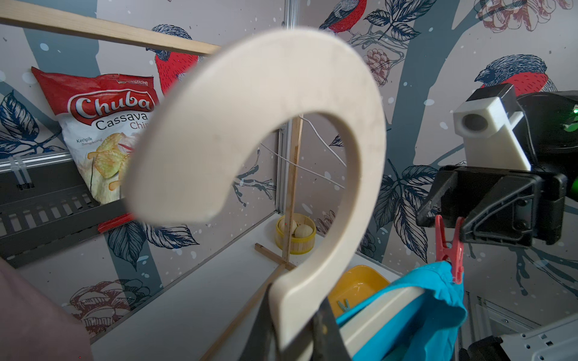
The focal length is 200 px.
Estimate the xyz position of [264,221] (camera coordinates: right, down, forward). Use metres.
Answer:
(-0.107, 0.193, 0.938)

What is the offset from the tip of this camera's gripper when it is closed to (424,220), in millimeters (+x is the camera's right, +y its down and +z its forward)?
(147, -7, 123)

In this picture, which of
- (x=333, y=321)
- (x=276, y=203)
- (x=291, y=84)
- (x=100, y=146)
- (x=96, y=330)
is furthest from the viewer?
(x=276, y=203)

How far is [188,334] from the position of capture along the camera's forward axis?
507mm

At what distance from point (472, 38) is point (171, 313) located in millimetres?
1031

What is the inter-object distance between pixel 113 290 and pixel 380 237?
2.848ft

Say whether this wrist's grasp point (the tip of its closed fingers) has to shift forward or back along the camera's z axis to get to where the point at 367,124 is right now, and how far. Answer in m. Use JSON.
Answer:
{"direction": "back", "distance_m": 0.036}

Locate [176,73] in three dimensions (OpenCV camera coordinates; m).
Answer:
(-0.286, -0.250, 0.524)

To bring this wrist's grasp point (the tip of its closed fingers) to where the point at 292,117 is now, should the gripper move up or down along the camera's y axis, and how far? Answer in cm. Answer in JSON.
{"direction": "up", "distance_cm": 6.3}

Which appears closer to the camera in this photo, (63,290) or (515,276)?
(63,290)

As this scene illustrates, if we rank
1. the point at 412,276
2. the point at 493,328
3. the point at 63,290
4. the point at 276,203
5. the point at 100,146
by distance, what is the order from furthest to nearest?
the point at 276,203, the point at 493,328, the point at 63,290, the point at 100,146, the point at 412,276

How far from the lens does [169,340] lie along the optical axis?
19.44 inches

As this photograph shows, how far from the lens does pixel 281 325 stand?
6.7 cm

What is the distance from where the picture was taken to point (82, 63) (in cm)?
38.4

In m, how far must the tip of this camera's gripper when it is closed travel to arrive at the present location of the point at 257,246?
0.71

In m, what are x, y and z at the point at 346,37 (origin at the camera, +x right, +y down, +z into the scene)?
(0.196, -0.431, 0.672)

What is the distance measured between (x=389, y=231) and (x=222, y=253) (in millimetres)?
635

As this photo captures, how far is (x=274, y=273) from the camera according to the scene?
684 millimetres

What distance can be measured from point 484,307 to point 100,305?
109.4 cm

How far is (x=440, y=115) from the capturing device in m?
0.59

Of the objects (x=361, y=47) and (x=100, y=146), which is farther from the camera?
(x=361, y=47)

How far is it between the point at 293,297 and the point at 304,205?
0.92 meters

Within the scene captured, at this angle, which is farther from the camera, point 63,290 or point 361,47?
point 361,47

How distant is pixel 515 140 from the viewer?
0.20 meters

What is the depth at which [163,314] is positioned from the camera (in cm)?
54.5

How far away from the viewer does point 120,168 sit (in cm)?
35.7

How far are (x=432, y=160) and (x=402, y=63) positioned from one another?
29.0cm
